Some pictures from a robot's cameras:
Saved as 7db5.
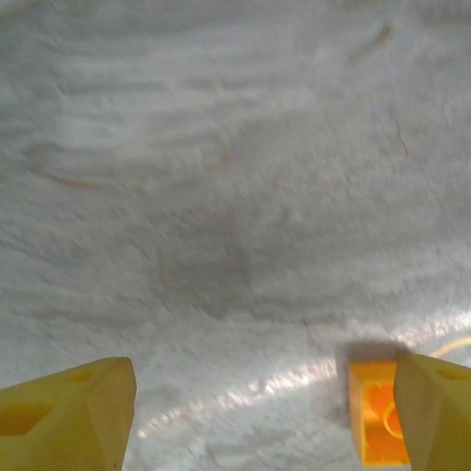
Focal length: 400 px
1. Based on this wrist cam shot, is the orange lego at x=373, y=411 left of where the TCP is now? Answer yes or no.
no
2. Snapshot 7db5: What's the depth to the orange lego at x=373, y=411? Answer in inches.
5.7
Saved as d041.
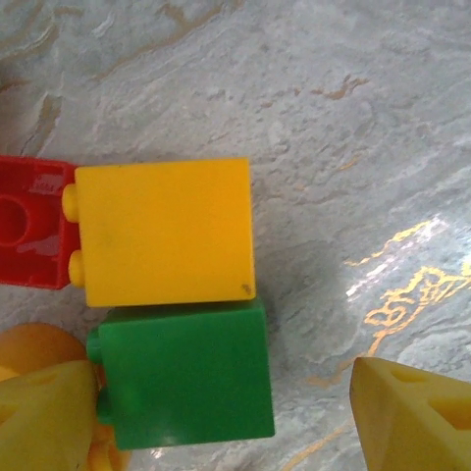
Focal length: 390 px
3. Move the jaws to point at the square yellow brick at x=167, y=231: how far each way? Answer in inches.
left by 0.5, up by 1.4
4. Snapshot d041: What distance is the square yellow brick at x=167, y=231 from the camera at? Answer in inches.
3.4
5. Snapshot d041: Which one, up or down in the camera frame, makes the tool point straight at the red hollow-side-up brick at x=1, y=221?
up
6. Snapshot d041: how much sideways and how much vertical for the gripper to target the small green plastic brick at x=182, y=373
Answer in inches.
left by 0.4, up by 0.2
